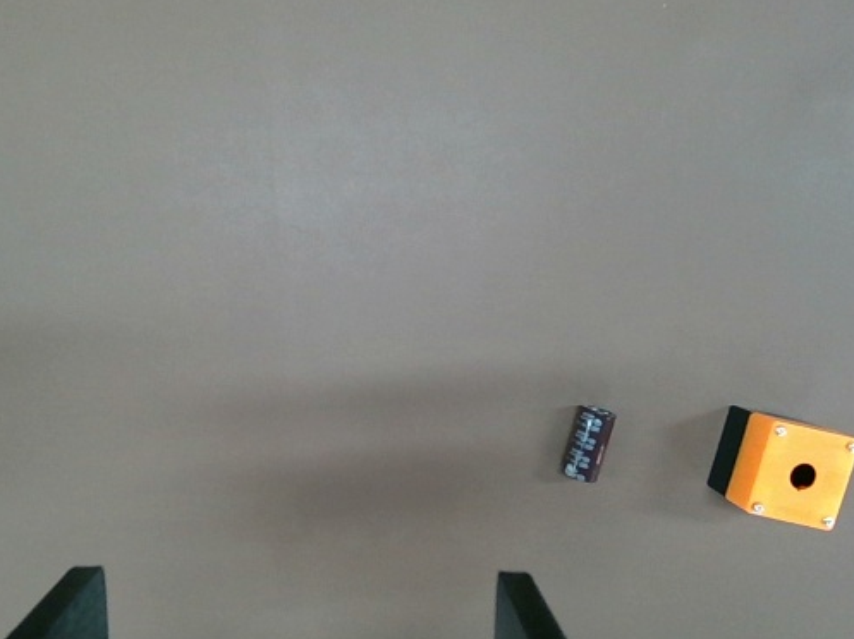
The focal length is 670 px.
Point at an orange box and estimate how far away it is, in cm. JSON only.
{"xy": [780, 468], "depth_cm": 52.6}
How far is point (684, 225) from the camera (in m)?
0.559
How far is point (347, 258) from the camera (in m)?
0.569
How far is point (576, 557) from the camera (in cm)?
59.8
